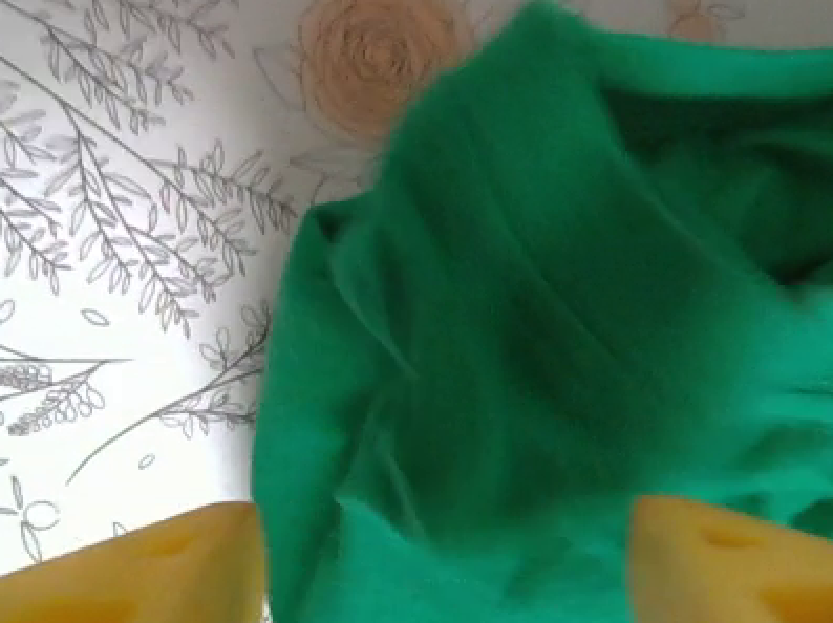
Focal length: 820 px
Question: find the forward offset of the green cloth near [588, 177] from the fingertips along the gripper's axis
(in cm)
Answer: 6.5 centimetres

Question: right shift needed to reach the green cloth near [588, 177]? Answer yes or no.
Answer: Yes

